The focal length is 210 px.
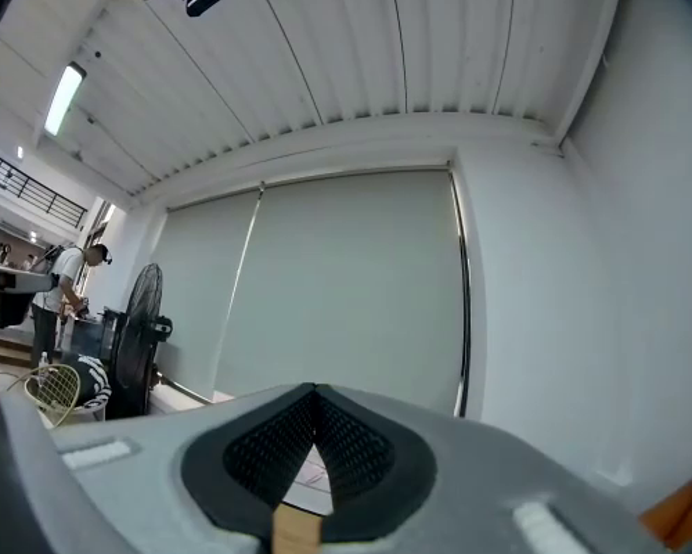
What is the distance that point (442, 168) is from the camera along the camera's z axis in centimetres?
150.0

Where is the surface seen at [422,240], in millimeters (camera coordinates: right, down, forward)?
(519, -248, 1388)

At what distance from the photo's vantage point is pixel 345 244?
1.48 metres

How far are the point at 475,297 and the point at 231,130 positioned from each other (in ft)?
7.62

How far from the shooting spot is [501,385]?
33.25 inches

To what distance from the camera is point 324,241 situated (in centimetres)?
152.5

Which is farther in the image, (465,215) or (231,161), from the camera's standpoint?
(231,161)

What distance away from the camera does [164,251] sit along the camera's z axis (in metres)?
1.95

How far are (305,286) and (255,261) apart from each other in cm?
51.0

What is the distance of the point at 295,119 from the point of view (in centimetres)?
150.3

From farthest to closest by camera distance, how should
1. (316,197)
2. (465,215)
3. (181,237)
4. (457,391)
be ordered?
(181,237), (316,197), (465,215), (457,391)

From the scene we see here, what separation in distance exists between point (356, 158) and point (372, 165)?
143mm

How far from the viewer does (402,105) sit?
1353mm

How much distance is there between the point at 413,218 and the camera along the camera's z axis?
145.1cm

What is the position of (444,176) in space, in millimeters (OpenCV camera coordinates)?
(779, -780, 1507)

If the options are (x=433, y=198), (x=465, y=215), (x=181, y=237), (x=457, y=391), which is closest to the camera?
(x=457, y=391)

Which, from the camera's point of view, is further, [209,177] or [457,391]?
[209,177]

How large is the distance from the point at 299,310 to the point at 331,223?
690mm

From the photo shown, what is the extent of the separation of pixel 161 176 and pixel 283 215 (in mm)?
2025

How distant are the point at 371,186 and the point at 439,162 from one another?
22.42 inches

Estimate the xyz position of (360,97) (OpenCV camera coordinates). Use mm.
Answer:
(137, -1339, 1318)

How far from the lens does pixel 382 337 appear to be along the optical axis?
1245 mm

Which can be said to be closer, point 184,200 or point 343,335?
point 343,335
